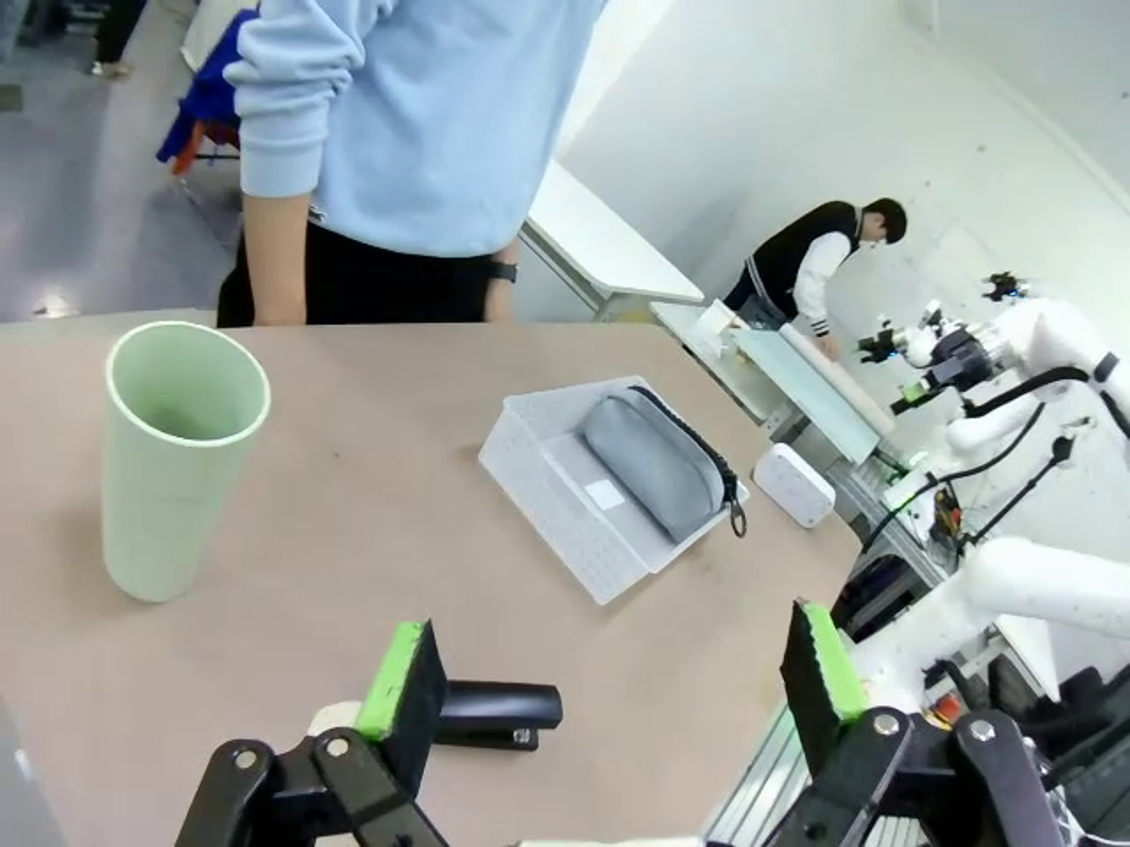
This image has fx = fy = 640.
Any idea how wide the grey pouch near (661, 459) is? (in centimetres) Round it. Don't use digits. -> ten centimetres
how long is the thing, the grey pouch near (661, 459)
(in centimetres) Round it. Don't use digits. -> nineteen centimetres
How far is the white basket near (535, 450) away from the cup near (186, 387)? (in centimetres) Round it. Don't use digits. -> thirty-three centimetres
